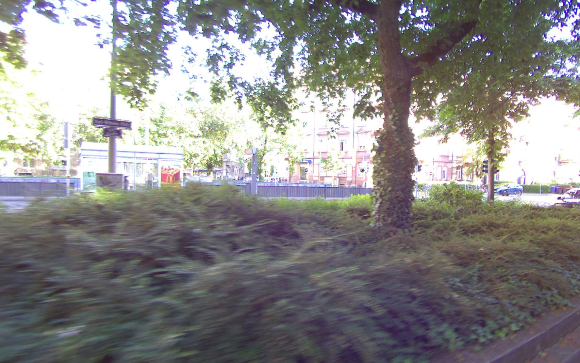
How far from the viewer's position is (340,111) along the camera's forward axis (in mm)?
9855

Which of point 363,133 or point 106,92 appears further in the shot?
point 363,133

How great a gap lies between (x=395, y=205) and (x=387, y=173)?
0.55m

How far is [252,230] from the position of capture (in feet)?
14.9

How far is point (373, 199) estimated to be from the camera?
5.97m

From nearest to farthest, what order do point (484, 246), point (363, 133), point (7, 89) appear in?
1. point (484, 246)
2. point (7, 89)
3. point (363, 133)

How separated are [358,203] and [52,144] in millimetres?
37957

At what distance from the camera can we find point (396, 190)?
18.8 feet

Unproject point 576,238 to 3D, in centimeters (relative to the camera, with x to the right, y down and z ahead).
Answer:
(484, 93, 566)

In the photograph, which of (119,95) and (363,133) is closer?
(119,95)

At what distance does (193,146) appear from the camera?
36.3 meters

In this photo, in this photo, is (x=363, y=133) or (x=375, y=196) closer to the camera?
(x=375, y=196)

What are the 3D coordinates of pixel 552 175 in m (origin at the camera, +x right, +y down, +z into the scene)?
(46.58, -0.96, 59.51)

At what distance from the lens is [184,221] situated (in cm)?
321

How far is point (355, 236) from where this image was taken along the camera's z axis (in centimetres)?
562

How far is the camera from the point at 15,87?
101 ft

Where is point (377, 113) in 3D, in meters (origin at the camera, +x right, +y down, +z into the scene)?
(1.68, -1.26, 6.44)

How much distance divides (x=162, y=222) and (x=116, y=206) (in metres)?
1.26

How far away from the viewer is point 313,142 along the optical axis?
54.6 meters

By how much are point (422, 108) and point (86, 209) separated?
22.7 feet

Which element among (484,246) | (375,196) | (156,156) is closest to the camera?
(484,246)

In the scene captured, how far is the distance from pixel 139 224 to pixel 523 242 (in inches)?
188

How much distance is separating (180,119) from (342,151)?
74.5 ft
